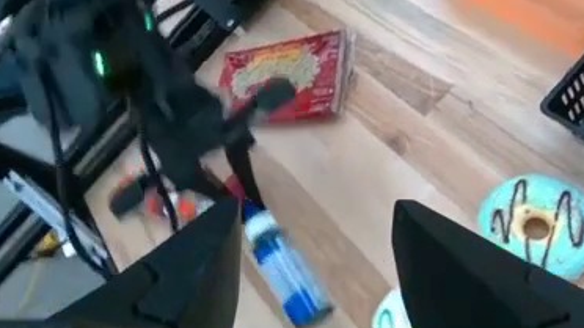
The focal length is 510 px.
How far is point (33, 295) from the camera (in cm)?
190.5
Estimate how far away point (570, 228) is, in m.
0.360
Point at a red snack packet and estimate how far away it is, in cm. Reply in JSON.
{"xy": [306, 60], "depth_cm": 57.1}
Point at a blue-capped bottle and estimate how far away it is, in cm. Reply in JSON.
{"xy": [286, 270], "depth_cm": 44.3}
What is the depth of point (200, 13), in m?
0.705
